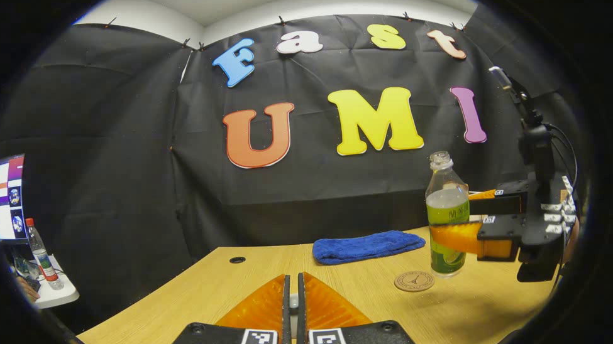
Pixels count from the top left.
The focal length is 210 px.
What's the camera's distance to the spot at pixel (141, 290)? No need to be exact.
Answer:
19in
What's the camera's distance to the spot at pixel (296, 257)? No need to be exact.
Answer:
23in
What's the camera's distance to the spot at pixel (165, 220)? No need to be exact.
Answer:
28in
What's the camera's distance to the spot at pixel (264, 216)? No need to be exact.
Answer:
30in
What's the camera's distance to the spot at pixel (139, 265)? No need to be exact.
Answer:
20in
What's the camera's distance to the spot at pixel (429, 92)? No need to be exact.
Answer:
27in
